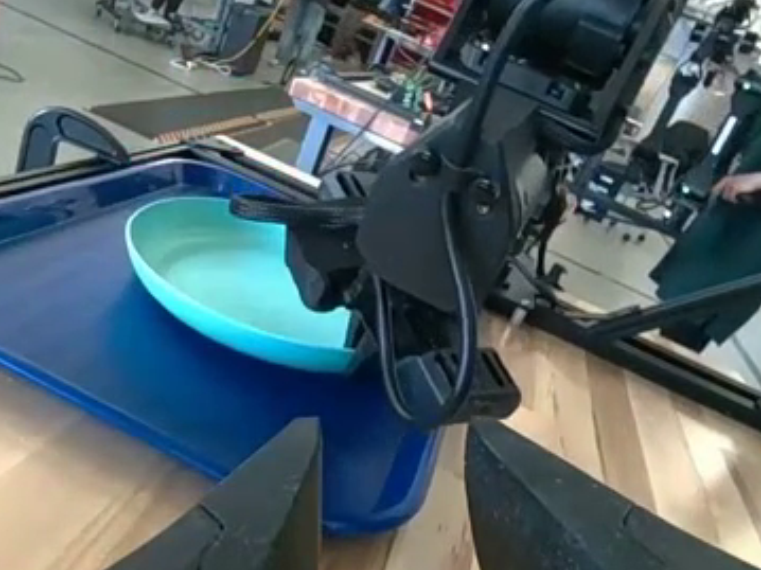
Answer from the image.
Which half, top or bottom, does the tray at pixel (x=7, y=272) occupy after the frame is given a three-quarter turn anticlockwise?
=> top
Which side edge, left or right, would the tray at pixel (x=7, y=272) leave the frame through if it took the shortest horizontal path out?
=> left
